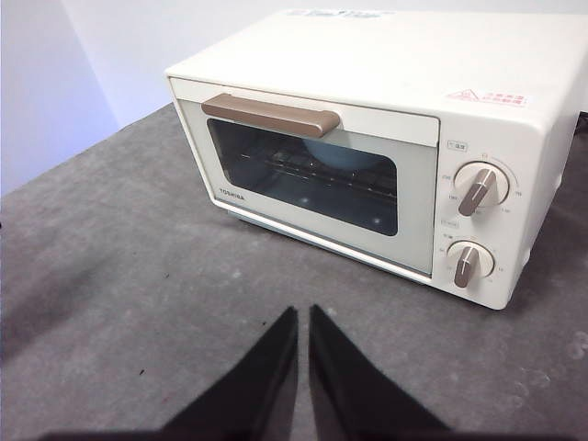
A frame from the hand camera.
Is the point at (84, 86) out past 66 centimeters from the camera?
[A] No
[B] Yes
[B]
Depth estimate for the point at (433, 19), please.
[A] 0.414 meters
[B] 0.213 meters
[A]
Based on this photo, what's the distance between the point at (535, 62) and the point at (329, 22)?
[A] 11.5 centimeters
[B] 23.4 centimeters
[B]
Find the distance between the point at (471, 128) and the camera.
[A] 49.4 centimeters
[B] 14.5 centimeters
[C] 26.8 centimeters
[C]
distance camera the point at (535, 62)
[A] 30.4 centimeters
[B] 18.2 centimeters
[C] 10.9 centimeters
[A]
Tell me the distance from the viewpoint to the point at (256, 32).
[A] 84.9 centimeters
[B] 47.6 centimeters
[B]
